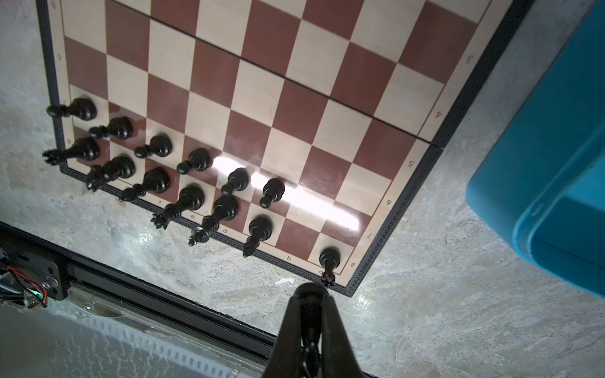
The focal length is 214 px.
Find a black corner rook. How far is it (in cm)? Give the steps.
Position in the image: (330, 259)
Opposite edges: (329, 246), (329, 286)
Apparent size = 286 - 246 = 40 px
Actual size ~ 3.0 cm
Distance from the camera = focal length * actual size / apparent size = 214 * 3.0 / 40 = 16.1 cm
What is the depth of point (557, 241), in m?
0.17
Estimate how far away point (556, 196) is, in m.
0.10
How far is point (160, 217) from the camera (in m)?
0.15
